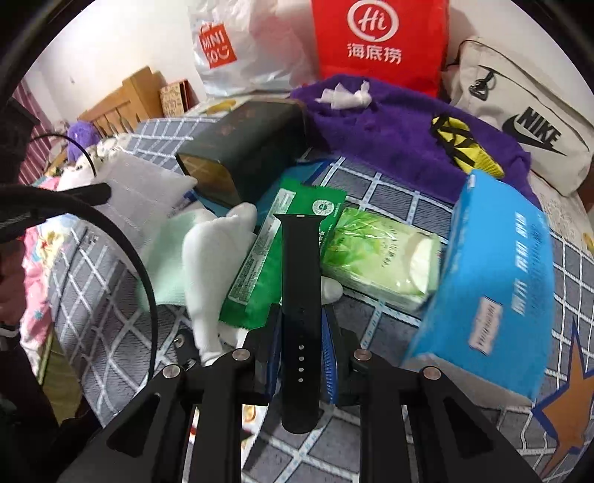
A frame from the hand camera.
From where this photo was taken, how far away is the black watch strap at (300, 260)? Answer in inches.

I'd say 4.9 inches.

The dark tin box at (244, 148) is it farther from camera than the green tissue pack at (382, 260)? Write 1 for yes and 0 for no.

1

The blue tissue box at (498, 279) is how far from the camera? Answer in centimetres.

It's roughly 8.8 centimetres from the lens.

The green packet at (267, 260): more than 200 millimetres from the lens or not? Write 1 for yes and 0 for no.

0

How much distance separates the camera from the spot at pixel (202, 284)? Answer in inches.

4.5 inches.

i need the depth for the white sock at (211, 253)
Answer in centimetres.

Close to 12.0 centimetres.

